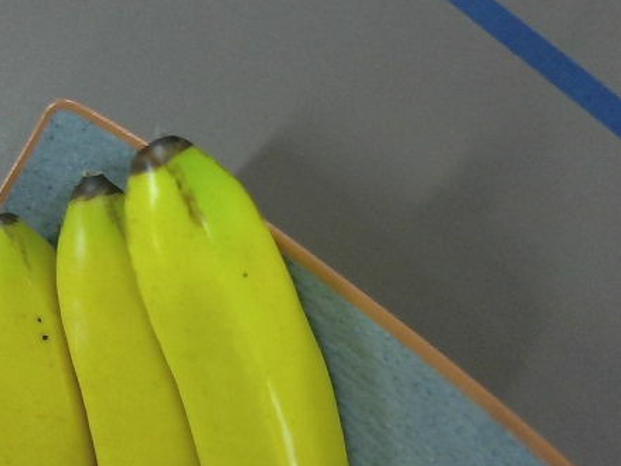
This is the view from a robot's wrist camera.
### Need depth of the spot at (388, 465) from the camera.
7.6in

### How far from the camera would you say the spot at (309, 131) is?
10.0in

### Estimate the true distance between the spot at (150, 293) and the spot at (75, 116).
2.7in

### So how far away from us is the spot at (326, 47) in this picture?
9.9in

